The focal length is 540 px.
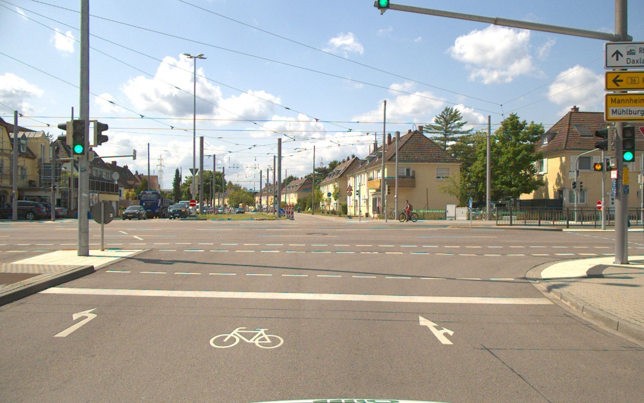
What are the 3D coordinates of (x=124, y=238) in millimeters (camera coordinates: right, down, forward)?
(-7043, 1343, 18772)

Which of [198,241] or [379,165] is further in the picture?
[379,165]

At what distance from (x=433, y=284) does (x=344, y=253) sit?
516 cm

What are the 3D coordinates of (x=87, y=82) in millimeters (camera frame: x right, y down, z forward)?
(-5874, -2696, 13241)

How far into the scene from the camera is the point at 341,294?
886cm

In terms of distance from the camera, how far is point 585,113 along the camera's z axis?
13055 mm

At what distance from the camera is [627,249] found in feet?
54.2

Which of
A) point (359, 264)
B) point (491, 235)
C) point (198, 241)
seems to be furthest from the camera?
point (491, 235)

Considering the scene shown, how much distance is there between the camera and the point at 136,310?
7.36m

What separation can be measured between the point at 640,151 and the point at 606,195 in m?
5.11

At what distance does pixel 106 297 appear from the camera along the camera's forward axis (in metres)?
8.10

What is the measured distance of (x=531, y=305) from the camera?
27.3ft

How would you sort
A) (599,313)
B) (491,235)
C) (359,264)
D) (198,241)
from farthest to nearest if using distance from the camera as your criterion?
(491,235) > (198,241) > (359,264) > (599,313)

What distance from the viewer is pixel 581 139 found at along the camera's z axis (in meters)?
50.2

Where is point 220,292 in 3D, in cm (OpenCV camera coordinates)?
(-173, 146, 880)

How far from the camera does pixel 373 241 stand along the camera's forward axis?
1812 centimetres

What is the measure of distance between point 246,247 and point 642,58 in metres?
11.3

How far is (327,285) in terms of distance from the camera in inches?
379

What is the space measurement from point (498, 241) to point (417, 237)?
2930 millimetres

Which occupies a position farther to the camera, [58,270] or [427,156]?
[427,156]

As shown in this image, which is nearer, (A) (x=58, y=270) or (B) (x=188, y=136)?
(A) (x=58, y=270)

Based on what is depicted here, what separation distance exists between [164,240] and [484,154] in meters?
40.9

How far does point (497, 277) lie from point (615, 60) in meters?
6.05
